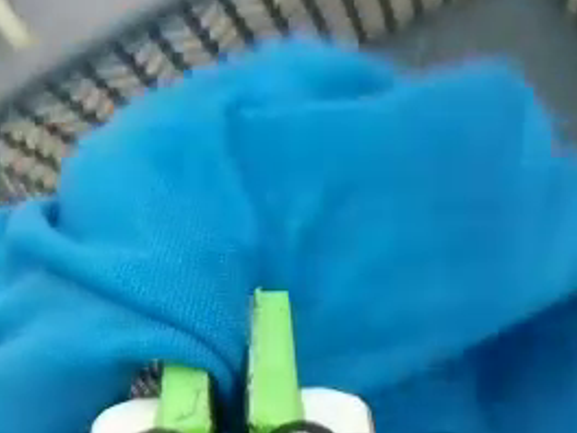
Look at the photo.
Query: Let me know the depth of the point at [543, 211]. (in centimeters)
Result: About 21.3 centimeters.
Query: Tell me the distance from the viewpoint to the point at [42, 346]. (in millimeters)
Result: About 140 millimeters.
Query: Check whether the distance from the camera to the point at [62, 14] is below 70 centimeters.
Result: No.
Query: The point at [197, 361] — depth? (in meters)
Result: About 0.135 meters.
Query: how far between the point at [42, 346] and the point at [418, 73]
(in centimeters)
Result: About 31.6 centimeters.
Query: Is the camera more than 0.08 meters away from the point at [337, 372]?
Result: Yes.
